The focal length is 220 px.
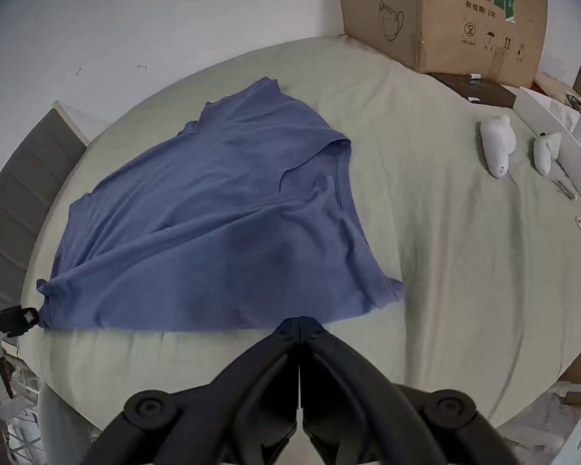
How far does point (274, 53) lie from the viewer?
0.437 metres

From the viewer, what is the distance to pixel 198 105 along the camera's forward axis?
1.107 feet

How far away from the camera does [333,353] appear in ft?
0.236

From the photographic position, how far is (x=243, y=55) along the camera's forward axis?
517 millimetres

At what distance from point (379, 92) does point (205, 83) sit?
421 mm

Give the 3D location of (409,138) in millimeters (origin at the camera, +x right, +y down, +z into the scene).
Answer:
(116, -92, 176)

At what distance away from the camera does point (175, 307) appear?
178mm

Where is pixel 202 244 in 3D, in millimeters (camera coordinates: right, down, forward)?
(-83, 11, 193)

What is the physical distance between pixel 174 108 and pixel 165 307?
419 mm

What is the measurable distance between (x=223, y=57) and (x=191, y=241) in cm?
76.5

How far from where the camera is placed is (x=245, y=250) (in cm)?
18.5

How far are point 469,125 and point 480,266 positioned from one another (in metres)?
0.183

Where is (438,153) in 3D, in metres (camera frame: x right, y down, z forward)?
(0.137, -0.074, 0.161)

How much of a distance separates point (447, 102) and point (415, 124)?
94mm

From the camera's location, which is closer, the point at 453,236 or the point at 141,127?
the point at 453,236

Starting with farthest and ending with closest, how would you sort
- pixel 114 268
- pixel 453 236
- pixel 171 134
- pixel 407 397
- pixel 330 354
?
pixel 171 134 → pixel 114 268 → pixel 453 236 → pixel 330 354 → pixel 407 397

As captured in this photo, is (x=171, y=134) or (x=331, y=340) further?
(x=171, y=134)

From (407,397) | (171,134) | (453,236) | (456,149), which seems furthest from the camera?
(171,134)

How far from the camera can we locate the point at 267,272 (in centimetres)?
17.5

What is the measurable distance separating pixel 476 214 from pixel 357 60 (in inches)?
13.95

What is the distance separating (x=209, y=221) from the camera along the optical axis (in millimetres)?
199

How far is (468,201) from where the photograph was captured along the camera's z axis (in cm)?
13.4
